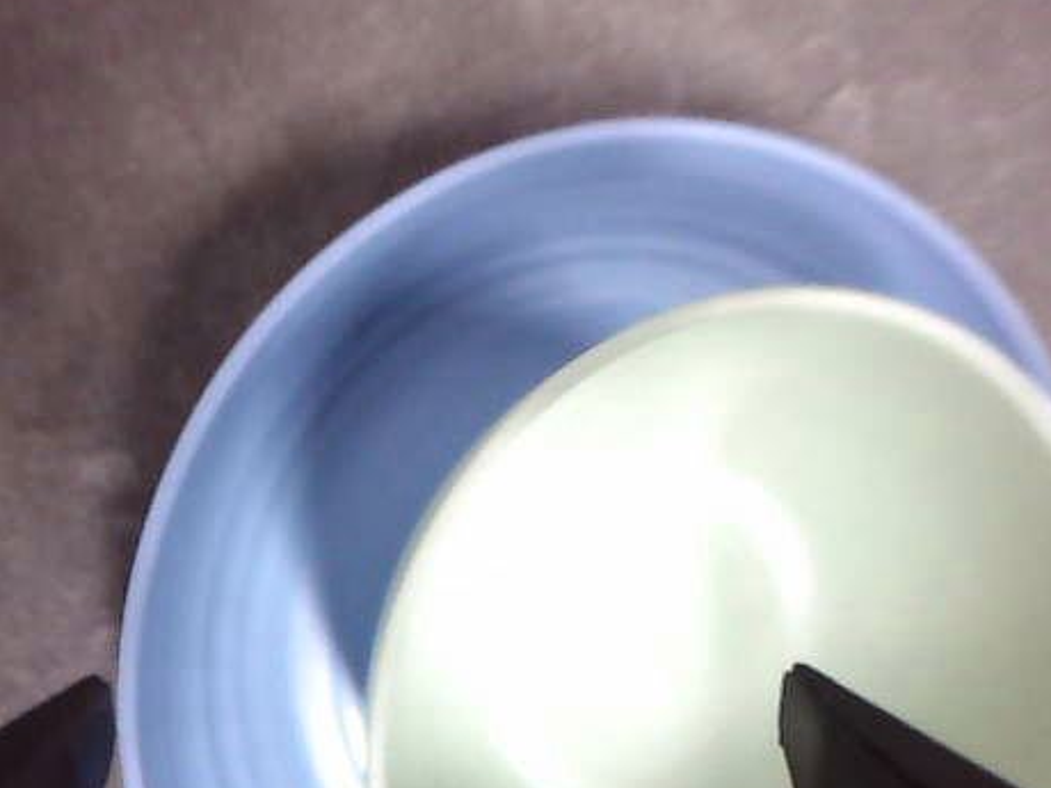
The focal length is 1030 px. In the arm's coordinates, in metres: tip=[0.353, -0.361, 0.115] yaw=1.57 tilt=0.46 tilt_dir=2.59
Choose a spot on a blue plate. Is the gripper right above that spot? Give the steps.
Blue plate: pixel (558, 238)
Going straight down, the gripper lands at: (407, 659)
Offset right in the picture ≈ 0.038 m
Offset up in the picture ≈ 0.073 m
Picture right, in the arm's axes = (cos(yaw), sin(yaw)) = (cos(1.57), sin(1.57)) = (0.001, 1.000)
Picture up, in the arm's axes = (-sin(yaw), cos(yaw)) = (-1.000, 0.001)
Move = offset right × picture right + offset up × picture up = 0.038 × (0.001, 1.000) + 0.073 × (-1.000, 0.001) = (-0.073, 0.038) m
Goal = tip + move = (0.353, -0.361) + (-0.073, 0.038) = (0.280, -0.323) m
Distance to move = √((-0.073)² + 0.038²) = 0.082 m
Lined up (within 0.02 m)? 0.082 ≥ 0.02, so no
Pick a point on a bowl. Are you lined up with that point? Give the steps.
Bowl: pixel (766, 483)
Going straight down, the gripper lands at: (407, 659)
Offset right in the picture ≈ 0.084 m
Offset up in the picture ≈ 0.026 m
Picture right, in the arm's axes = (cos(yaw), sin(yaw)) = (cos(1.57), sin(1.57)) = (0.001, 1.000)
Picture up, in the arm's axes = (-sin(yaw), cos(yaw)) = (-1.000, 0.001)
Move = offset right × picture right + offset up × picture up = 0.084 × (0.001, 1.000) + 0.026 × (-1.000, 0.001) = (-0.026, 0.084) m
Goal = tip + move = (0.353, -0.361) + (-0.026, 0.084) = (0.327, -0.277) m
Distance to move = √((-0.026)² + 0.084²) = 0.088 m
Lined up (within 0.02 m)? 0.088 ≥ 0.02, so no
